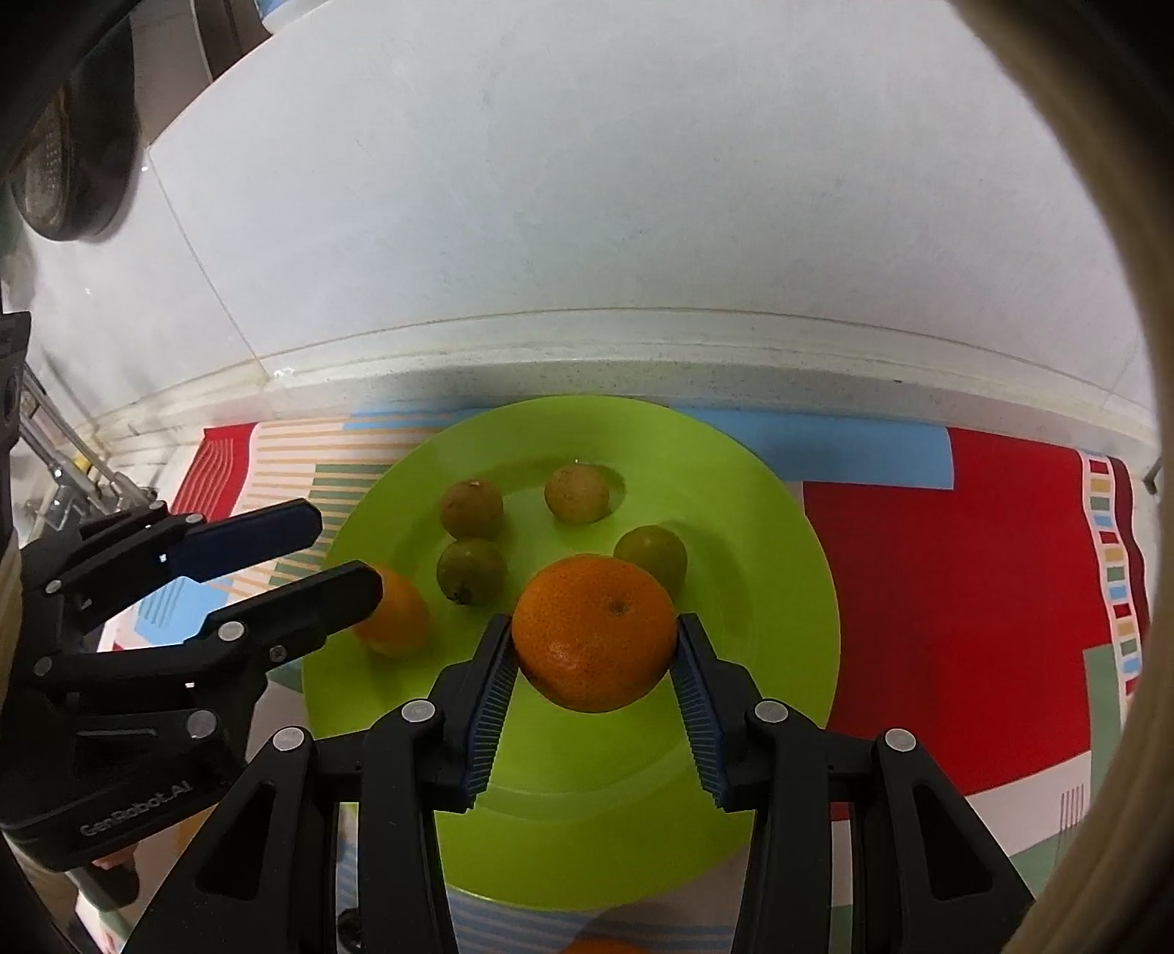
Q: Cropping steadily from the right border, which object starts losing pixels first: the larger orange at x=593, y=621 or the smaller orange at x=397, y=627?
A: The larger orange
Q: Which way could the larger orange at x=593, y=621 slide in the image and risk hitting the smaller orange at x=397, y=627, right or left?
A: Left
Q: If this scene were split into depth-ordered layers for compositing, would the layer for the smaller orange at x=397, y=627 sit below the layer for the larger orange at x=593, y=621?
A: Yes
